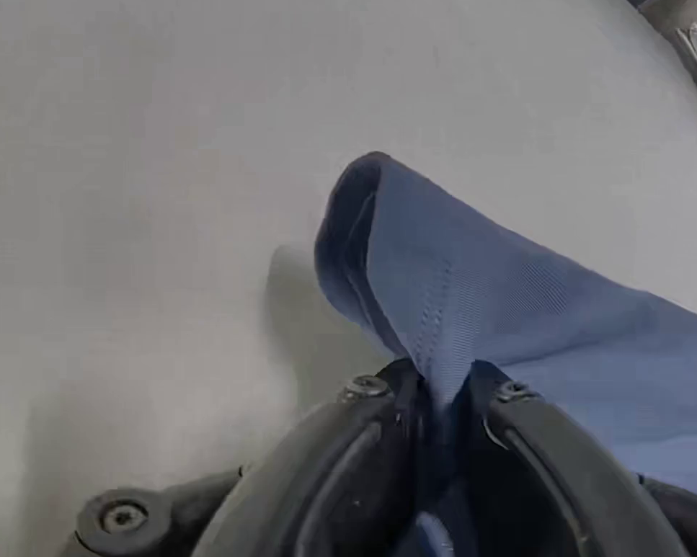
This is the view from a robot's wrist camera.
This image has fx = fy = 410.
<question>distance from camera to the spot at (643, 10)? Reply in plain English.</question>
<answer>The range from the camera to the spot at (643, 10) is 1.991 meters.</answer>
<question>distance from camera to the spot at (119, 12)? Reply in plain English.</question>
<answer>The range from the camera to the spot at (119, 12) is 0.160 meters.</answer>
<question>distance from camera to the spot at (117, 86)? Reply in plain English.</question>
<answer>The range from the camera to the spot at (117, 86) is 0.152 meters.</answer>
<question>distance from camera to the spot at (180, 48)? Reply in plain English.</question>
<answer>The range from the camera to the spot at (180, 48) is 0.170 meters.</answer>
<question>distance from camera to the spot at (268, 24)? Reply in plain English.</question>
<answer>The range from the camera to the spot at (268, 24) is 0.197 meters.</answer>
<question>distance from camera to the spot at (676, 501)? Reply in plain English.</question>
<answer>The range from the camera to the spot at (676, 501) is 0.053 meters.</answer>
